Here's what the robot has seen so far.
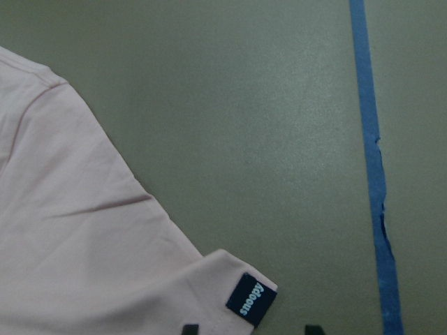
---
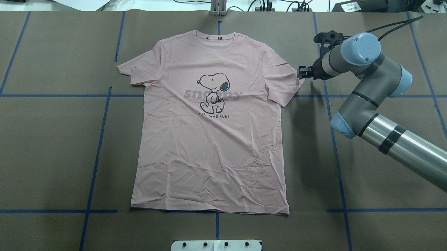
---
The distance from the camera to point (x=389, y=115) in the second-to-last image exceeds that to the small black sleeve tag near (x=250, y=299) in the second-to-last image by 2.8 cm.
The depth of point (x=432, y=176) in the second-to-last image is 18.7 cm.
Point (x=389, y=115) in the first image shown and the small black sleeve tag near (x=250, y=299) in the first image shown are 13.9 cm apart.
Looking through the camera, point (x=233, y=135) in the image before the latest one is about 20.6 cm away.
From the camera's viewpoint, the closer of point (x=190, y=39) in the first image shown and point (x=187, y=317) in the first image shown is point (x=187, y=317) in the first image shown.
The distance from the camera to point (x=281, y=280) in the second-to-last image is 17.6 cm.
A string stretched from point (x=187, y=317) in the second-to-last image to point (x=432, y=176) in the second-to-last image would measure 15.9 cm.
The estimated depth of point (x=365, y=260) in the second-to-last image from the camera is 17.5 cm.
